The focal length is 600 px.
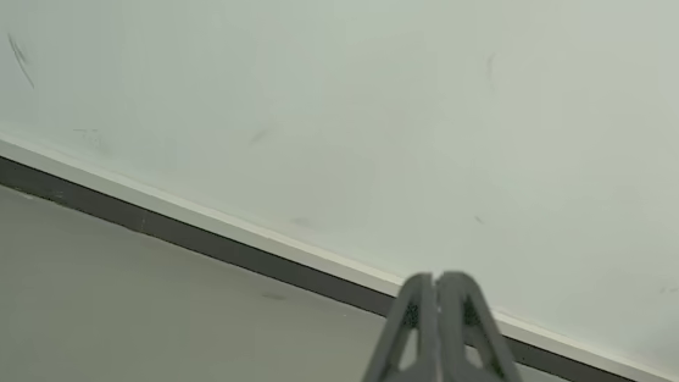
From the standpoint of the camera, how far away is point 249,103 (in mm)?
698

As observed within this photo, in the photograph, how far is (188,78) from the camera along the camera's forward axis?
0.694 m

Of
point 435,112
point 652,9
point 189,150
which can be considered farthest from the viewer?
point 189,150

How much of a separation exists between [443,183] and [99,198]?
427mm

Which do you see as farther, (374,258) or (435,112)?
(374,258)

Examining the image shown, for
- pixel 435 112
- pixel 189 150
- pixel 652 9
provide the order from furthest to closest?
pixel 189 150 > pixel 435 112 > pixel 652 9

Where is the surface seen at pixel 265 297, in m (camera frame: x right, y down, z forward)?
(-0.095, 0.139, 0.789)

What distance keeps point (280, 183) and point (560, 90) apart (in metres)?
0.344

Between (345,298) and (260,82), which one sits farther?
(345,298)

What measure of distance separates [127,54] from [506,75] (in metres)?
0.410

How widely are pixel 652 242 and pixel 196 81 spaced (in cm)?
58.0

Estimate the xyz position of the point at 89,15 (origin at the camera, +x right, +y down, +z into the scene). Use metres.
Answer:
(-0.258, -0.182, 0.676)

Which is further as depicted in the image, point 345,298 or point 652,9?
point 345,298

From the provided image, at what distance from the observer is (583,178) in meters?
0.677

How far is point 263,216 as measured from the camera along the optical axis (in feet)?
2.536

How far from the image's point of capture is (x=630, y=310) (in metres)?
0.762

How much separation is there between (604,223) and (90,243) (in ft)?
2.084

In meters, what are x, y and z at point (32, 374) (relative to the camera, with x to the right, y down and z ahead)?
(-0.299, 0.180, 0.608)

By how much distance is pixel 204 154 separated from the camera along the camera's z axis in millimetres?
739

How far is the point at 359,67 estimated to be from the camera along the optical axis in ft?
2.153

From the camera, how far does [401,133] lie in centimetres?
68.6

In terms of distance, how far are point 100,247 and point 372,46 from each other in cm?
41.5

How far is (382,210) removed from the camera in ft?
2.432
